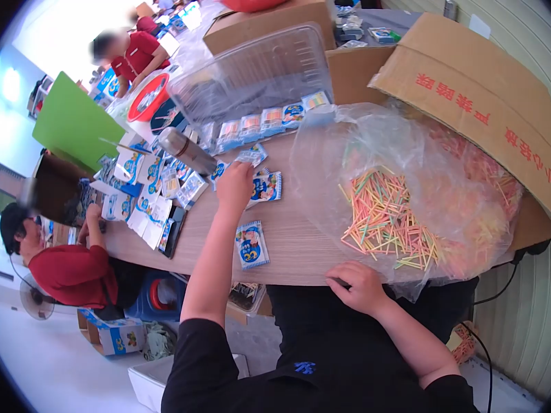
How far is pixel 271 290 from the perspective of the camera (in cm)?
55.1

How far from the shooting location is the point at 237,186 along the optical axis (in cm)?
43.4

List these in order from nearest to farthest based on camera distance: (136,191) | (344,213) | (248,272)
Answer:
(344,213)
(248,272)
(136,191)

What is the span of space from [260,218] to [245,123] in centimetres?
28.0

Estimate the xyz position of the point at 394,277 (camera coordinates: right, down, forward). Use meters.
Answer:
(0.245, 0.149, 0.372)

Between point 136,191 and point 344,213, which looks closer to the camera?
point 344,213

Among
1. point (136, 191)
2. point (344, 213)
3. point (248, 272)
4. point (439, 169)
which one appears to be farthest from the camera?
point (136, 191)

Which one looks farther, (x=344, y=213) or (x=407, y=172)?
(x=344, y=213)

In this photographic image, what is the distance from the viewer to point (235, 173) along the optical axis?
0.44 metres

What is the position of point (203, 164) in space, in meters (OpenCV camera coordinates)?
(-0.211, -0.123, 0.586)

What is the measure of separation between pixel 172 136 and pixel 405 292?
0.64 meters

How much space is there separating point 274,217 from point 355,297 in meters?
0.26

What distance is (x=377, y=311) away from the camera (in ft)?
1.09

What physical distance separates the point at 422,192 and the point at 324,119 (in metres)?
0.24

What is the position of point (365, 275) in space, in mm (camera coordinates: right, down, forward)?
(159, 124, 340)

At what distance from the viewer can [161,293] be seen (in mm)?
1276

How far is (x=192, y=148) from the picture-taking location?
51.7 cm

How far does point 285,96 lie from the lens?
0.56 meters

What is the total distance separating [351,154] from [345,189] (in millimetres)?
87

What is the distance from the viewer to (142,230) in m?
0.65

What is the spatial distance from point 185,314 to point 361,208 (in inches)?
16.39

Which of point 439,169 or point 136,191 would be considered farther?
point 136,191

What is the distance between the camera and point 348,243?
0.43 metres
